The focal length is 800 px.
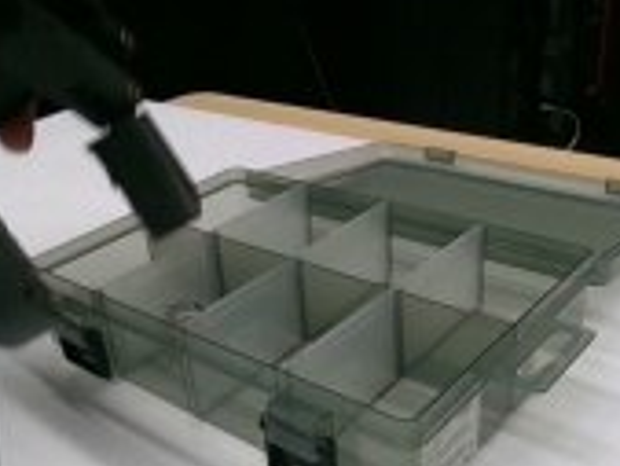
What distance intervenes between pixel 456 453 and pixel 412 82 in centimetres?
153.6

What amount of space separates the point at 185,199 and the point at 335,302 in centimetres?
7.7

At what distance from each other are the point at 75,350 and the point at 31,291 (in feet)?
0.41

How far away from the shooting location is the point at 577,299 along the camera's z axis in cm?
30.6

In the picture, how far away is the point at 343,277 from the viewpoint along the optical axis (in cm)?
30.7

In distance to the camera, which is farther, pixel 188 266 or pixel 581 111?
pixel 581 111

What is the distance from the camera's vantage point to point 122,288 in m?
0.32

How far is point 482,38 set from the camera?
161.2 centimetres

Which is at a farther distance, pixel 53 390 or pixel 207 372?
pixel 53 390

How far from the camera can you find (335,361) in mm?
272

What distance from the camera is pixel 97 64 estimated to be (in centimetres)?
25.6

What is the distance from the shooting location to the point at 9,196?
20.98 inches

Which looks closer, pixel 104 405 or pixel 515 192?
pixel 104 405

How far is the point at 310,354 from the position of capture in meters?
0.26

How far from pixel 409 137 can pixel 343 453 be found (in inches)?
15.53

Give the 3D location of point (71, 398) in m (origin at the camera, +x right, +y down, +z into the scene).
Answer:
(-0.095, 0.066, 0.313)

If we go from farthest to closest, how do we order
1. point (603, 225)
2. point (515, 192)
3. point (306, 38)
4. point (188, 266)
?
point (306, 38), point (515, 192), point (603, 225), point (188, 266)

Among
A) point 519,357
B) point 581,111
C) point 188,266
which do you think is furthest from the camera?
point 581,111

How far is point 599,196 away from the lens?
43.9 centimetres

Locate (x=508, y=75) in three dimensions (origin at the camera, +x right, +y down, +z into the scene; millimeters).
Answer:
(398, -315, 1641)

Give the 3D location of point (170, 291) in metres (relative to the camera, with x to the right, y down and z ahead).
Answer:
(-0.059, 0.025, 0.334)

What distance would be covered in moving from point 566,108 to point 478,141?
4.369ft

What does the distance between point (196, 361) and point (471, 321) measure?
0.10 metres
